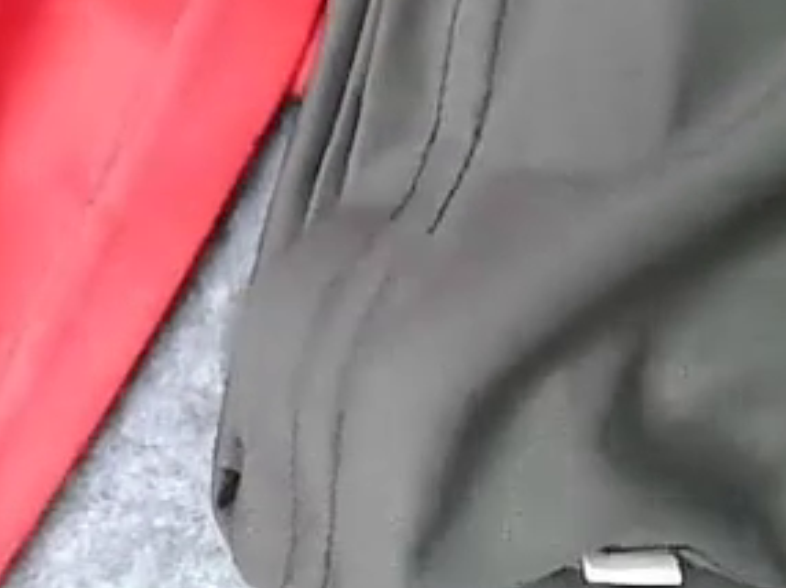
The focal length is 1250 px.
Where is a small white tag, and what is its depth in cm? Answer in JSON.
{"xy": [638, 567], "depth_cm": 21.3}
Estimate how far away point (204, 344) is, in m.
0.204
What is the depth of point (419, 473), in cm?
18.7
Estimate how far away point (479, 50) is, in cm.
18.6
